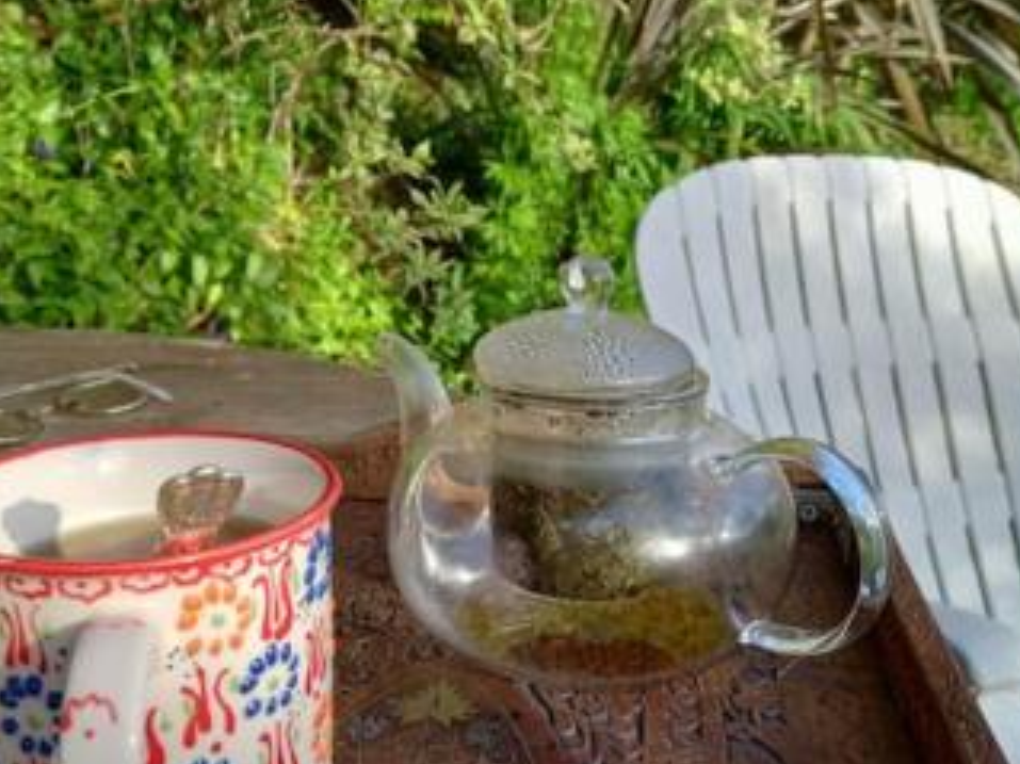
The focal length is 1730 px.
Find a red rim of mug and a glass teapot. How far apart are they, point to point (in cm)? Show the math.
Red rim of mug: at (126, 564), depth ≈ 40.7 cm
Glass teapot: at (602, 506), depth ≈ 54.1 cm
Difference in the image plane ≈ 12.1 cm
Depth difference = 54.1 - 40.7 = 13.4 cm
Straight-line distance = sqrt(difference in the image plane^2 + depth difference^2) = sqrt(12.1^2 + 13.4^2) = 18.1 cm
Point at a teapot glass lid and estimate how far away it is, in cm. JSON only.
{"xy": [586, 346], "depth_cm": 55.4}
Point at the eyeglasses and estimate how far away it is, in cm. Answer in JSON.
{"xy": [39, 407], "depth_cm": 77.9}
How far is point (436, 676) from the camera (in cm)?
54.5
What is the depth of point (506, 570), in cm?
56.3
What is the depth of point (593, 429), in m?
0.537
